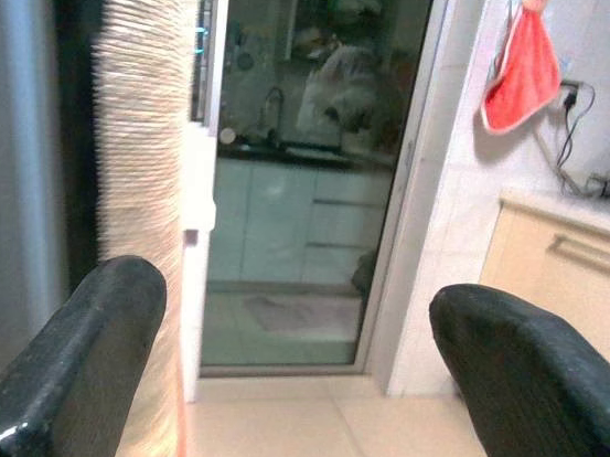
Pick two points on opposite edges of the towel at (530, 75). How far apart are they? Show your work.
Physical size ≈ 15.0 cm
Opposite edges: (500, 64), (559, 87)
Size in pixels = √((559 - 500)² + (87 - 64)²) = 63 px
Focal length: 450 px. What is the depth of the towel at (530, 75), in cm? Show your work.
Depth = focal length × physical size / size in pixels = 450 × 15.0 / 63 = 107.1 cm
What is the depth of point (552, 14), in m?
1.07
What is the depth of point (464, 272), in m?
1.33
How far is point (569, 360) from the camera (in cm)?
6.6
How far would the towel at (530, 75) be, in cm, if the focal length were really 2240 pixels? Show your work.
Depth = focal length × physical size / size in pixels = 2240 × 15.0 / 63 = 533.3 cm
